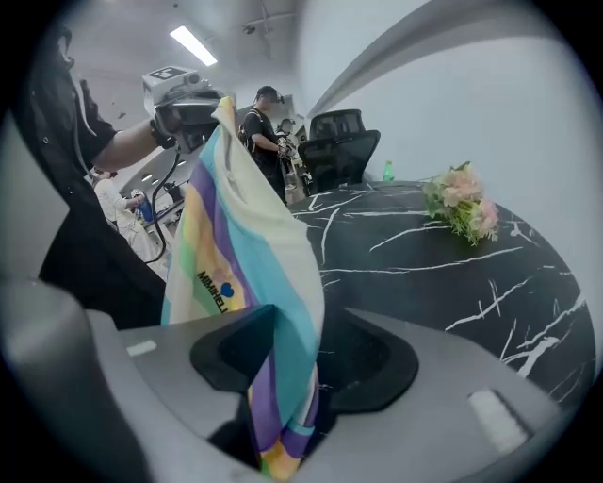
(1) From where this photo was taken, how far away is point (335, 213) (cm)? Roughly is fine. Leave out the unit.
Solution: 33
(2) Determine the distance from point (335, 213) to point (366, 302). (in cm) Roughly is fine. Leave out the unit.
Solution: 22
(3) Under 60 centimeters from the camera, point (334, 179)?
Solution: No.
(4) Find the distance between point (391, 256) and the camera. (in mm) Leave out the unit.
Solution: 195
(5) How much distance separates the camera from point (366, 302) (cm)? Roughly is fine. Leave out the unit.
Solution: 15
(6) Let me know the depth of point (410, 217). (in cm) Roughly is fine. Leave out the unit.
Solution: 25
